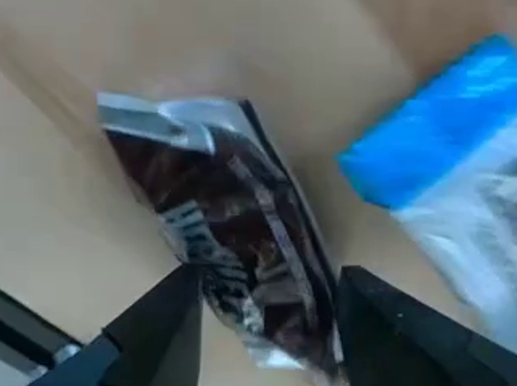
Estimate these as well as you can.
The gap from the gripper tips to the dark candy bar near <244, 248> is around 1.6 centimeters.
